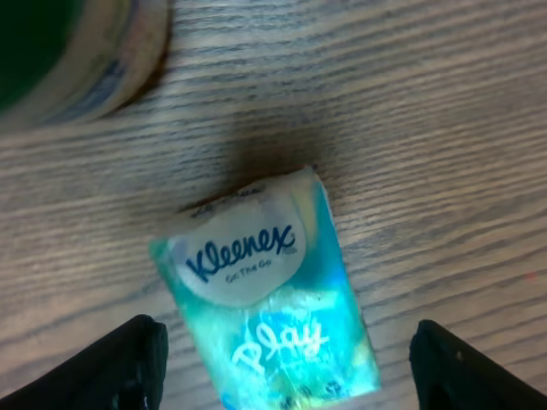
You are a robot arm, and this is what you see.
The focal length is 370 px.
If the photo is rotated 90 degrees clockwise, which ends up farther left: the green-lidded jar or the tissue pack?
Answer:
the tissue pack
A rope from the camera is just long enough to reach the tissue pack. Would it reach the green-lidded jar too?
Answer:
yes
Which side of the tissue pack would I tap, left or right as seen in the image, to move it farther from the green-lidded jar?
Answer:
left
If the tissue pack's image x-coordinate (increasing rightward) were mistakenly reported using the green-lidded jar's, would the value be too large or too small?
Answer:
too small
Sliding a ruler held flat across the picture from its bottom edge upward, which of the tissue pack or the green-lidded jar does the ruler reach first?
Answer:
the tissue pack
